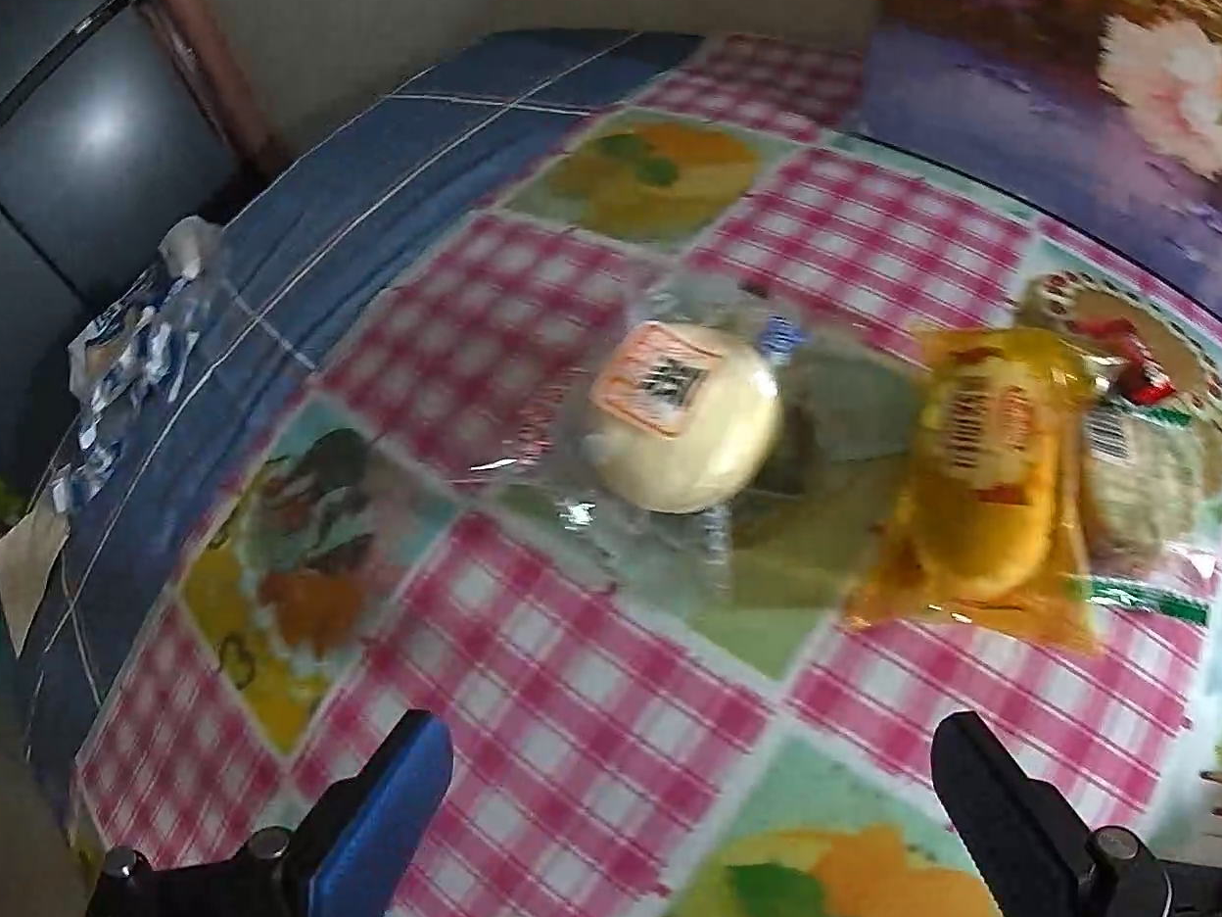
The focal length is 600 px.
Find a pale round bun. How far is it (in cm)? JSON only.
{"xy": [681, 457], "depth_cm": 15.9}
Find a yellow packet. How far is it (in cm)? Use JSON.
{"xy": [981, 541], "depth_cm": 13.9}
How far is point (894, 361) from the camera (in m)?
0.204
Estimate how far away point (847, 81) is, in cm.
28.9
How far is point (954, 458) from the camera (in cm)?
14.5
